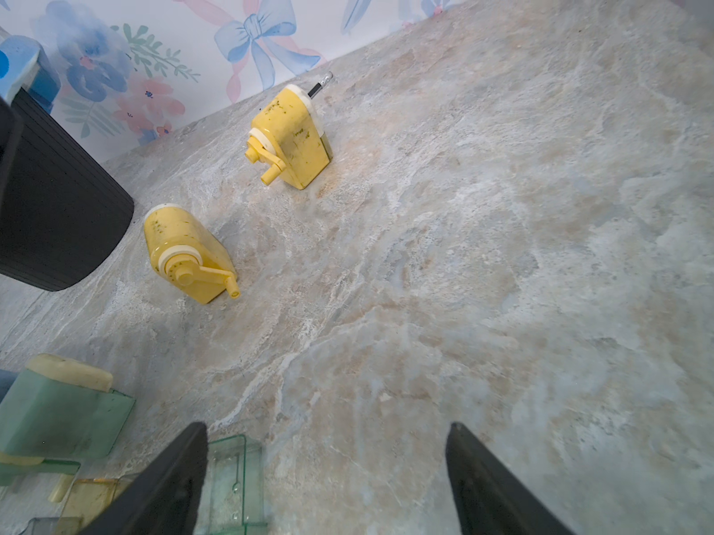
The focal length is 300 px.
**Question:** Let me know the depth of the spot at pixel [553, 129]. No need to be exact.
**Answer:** approx. 12 inches

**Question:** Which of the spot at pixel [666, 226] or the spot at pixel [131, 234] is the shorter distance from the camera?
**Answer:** the spot at pixel [666, 226]

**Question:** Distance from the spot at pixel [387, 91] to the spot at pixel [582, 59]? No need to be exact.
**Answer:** approx. 8 inches

